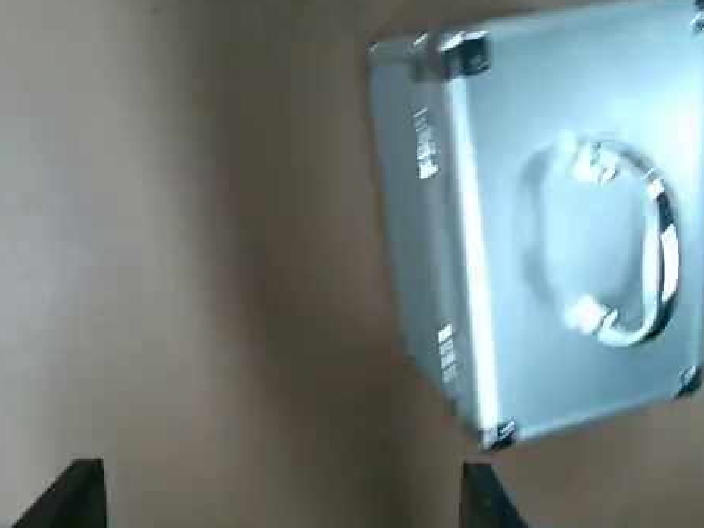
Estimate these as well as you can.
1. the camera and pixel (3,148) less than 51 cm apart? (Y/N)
Y
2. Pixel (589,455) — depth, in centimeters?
Maybe 59.3 cm.
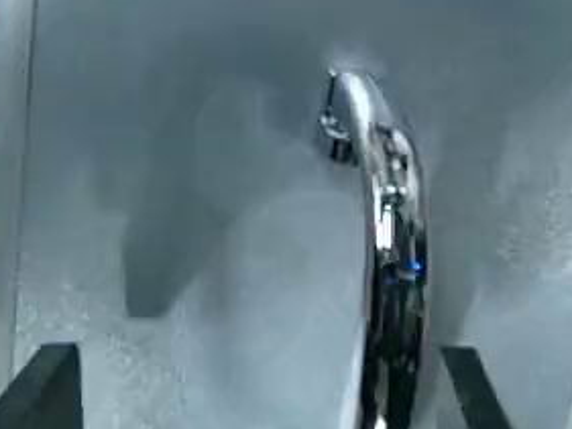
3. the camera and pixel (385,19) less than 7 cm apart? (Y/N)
N
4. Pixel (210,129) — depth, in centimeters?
Maybe 16.3 cm.
